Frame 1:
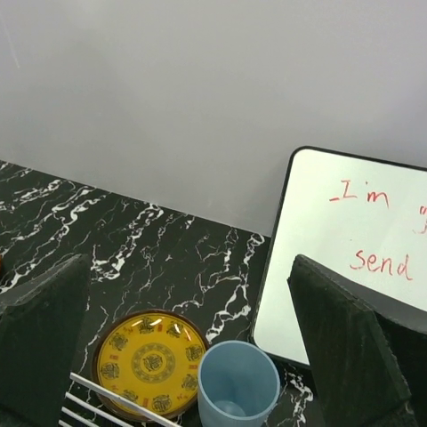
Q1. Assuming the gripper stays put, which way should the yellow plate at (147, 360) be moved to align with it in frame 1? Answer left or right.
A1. Right

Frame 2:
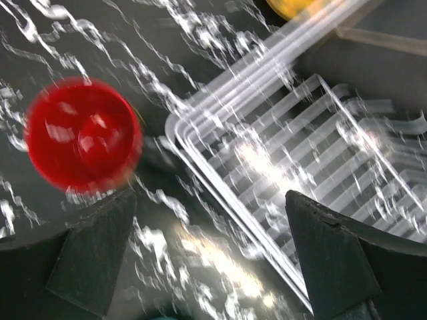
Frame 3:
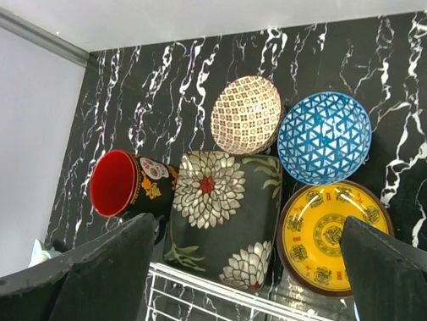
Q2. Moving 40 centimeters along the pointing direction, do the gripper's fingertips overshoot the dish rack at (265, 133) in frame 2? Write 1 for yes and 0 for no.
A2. 1

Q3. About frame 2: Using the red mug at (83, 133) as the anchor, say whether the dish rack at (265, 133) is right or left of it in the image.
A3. Right

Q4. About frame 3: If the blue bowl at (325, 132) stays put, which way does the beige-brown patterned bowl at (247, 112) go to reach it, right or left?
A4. Right

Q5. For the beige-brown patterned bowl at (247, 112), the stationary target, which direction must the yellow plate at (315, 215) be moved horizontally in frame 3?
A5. Left

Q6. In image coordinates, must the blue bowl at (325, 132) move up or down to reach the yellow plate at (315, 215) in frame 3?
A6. Down

